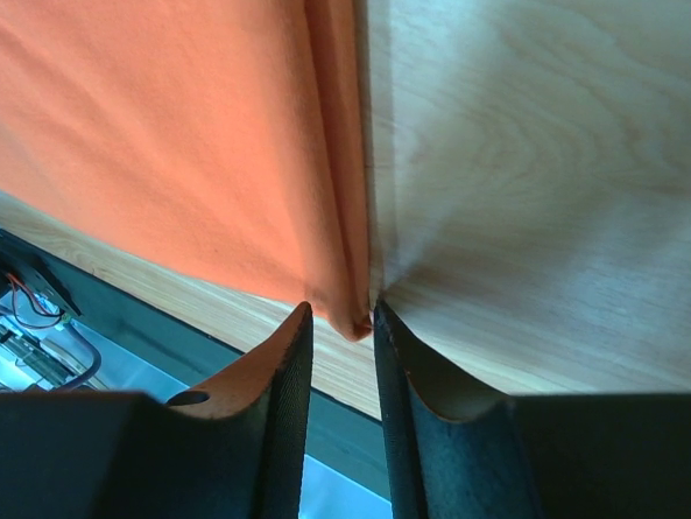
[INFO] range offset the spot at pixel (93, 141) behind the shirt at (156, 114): 3.2 cm
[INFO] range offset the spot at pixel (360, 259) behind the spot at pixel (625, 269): 3.7 cm
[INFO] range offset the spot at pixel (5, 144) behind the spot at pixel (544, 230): 11.8 cm
